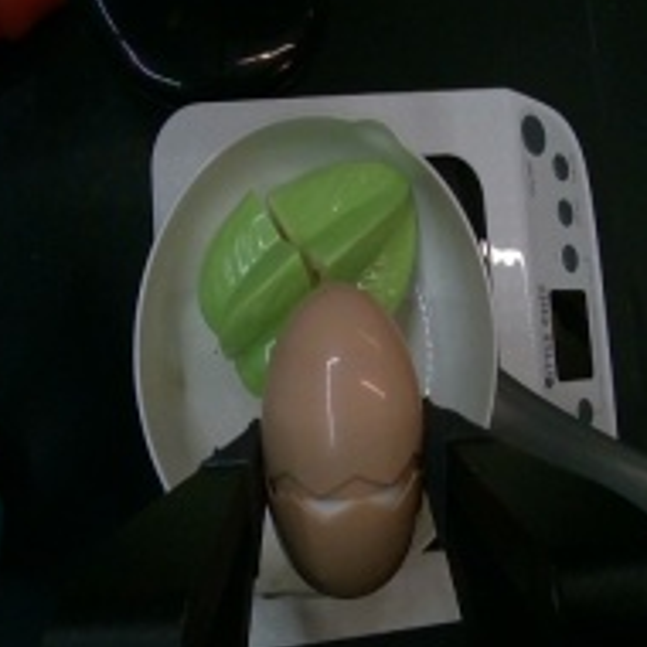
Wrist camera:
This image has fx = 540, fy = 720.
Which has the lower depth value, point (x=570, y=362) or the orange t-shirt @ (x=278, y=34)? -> I don't see any orange t-shirt in this image.
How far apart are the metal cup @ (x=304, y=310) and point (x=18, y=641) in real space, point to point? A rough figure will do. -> The camera can't see the metal cup from here.
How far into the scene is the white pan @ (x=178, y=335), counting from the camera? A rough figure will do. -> 18 centimeters, roughly.
